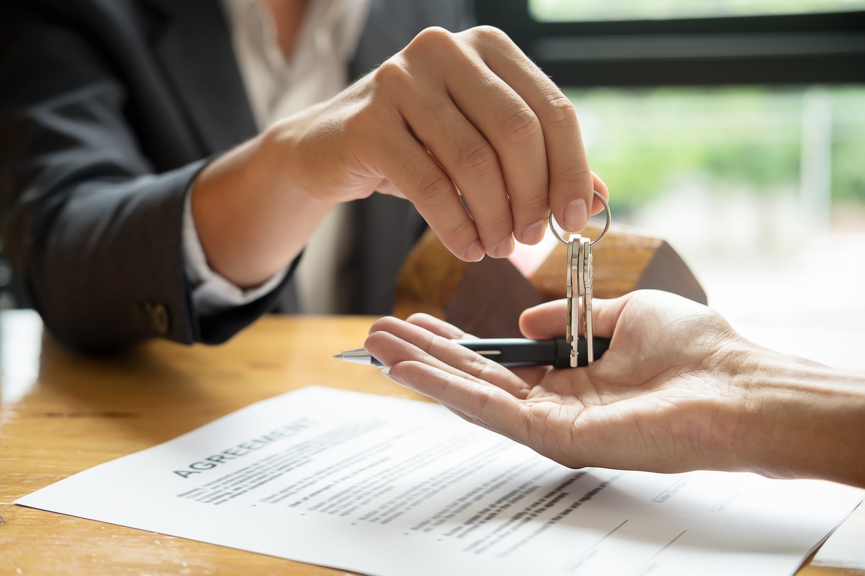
Is the shirt cuff set back farther from the camera than the bunch of keys? Return JSON.
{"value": true}

i need the depth for the silver key at (x=573, y=296)
Give it in cm. Return JSON.
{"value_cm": 47.0}

How far does the black pen lie from the point of view of this shot? Give it in cm. Return JSON.
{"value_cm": 46.8}

Guess how far the point at (x=90, y=157) is from the lens. Give it in cm. Return JSON.
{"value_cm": 66.6}

